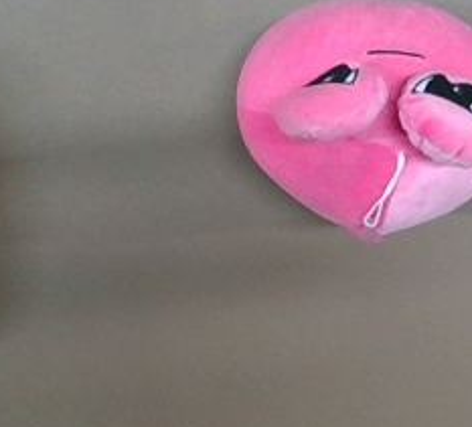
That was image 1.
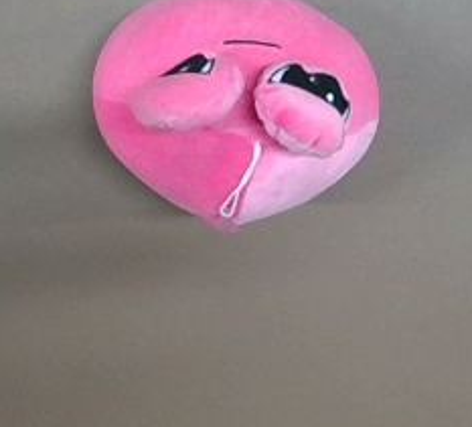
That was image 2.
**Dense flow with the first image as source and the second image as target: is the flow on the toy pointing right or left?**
left

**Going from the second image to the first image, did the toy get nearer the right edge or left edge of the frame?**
right edge

